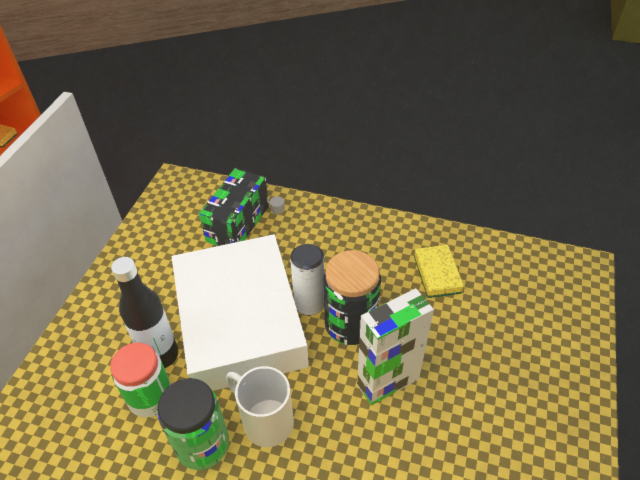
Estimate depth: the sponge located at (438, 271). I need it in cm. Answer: I'd say 106 cm.
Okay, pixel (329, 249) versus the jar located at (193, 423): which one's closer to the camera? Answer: It's the jar located at (193, 423).
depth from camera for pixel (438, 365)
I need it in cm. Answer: Close to 96 cm.
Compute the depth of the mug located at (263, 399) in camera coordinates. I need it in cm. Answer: Close to 92 cm.
